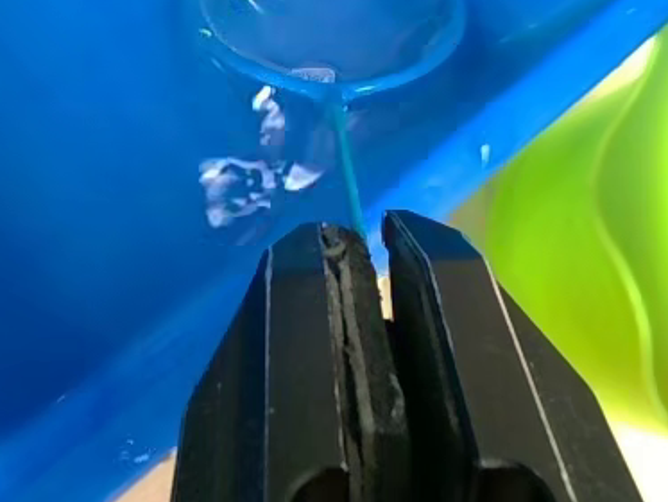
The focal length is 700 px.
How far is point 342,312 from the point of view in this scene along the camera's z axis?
0.074 meters

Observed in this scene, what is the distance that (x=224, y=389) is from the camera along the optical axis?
0.065 meters

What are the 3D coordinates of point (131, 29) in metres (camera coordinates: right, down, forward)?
(-0.051, -0.055, 0.170)

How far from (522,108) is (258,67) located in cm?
7.0

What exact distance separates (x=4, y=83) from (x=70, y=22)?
0.072 feet

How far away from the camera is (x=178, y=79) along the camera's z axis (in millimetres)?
170

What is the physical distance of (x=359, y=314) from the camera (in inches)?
2.91

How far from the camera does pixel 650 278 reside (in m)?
0.122

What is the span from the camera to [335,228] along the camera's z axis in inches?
3.50

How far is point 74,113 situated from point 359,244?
0.358 feet

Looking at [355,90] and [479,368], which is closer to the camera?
[479,368]

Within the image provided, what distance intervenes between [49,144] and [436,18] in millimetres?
102

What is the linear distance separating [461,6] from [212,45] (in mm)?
66

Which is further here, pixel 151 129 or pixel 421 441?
pixel 151 129

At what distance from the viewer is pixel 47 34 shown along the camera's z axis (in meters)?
0.167

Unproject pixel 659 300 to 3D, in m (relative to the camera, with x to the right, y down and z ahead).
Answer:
(0.055, 0.008, 0.121)

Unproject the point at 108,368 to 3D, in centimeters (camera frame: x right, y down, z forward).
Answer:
(-5.0, 2.6, 15.7)

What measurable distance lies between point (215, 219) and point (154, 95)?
35 mm

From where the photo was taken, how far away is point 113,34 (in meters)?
0.170

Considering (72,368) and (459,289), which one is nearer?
(459,289)

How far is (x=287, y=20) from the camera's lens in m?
0.174
